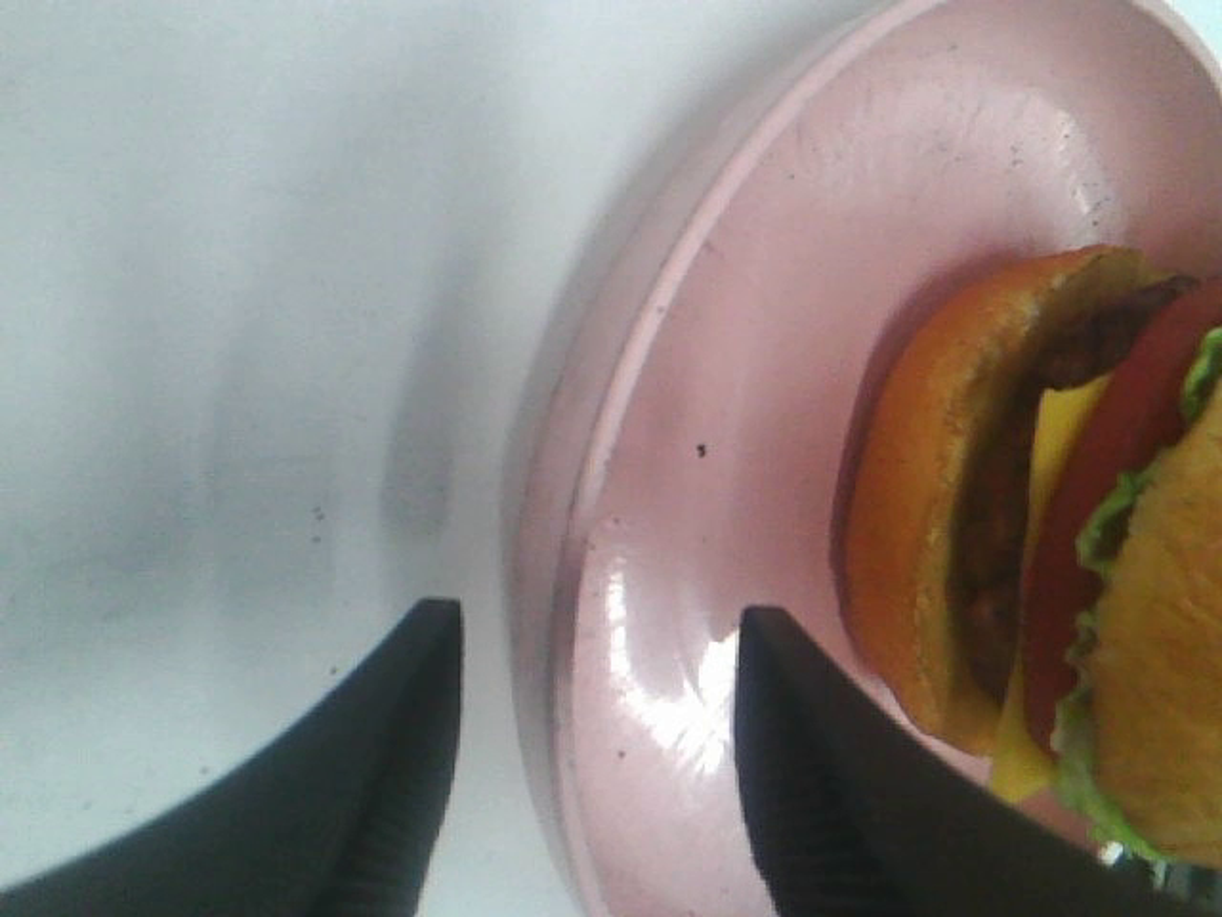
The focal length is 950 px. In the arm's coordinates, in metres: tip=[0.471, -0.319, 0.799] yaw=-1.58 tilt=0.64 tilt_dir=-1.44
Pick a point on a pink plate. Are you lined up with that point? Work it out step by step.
Pink plate: at (764, 325)
Going straight down, the gripper lands at: (481, 579)
Error right in the picture ≈ 0.051 m
Error up in the picture ≈ 0.035 m
Picture right, in the arm's axes = (cos(yaw), sin(yaw)) = (cos(-1.58), sin(-1.58)) = (-0.009, -1.000)
Picture up, in the arm's axes = (-sin(yaw), cos(yaw)) = (1.000, -0.009)
Move = error right × picture right + error up × picture up = 0.051 × (-0.009, -1.000) + 0.035 × (1.000, -0.009) = (0.035, -0.051) m
Target = tip + move = (0.471, -0.319) + (0.035, -0.051) = (0.506, -0.370) m
Length of the move = √(0.035² + (-0.051)²) = 0.062 m
Lined up (within 0.02 m)? 0.062 ≥ 0.02, so no
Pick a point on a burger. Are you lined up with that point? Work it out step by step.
Burger: at (1070, 554)
Going straight down, the gripper lands at: (481, 579)
Error right in the picture ≈ 0.071 m
Error up in the picture ≈ 0.006 m
Picture right, in the arm's axes = (cos(yaw), sin(yaw)) = (cos(-1.58), sin(-1.58)) = (-0.009, -1.000)
Picture up, in the arm's axes = (-sin(yaw), cos(yaw)) = (1.000, -0.009)
Move = error right × picture right + error up × picture up = 0.071 × (-0.009, -1.000) + 0.006 × (1.000, -0.009) = (0.005, -0.071) m
Target = tip + move = (0.471, -0.319) + (0.005, -0.071) = (0.476, -0.390) m
Length of the move = √(0.005² + (-0.071)²) = 0.071 m
Lined up (within 0.02 m)? 0.071 ≥ 0.02, so no
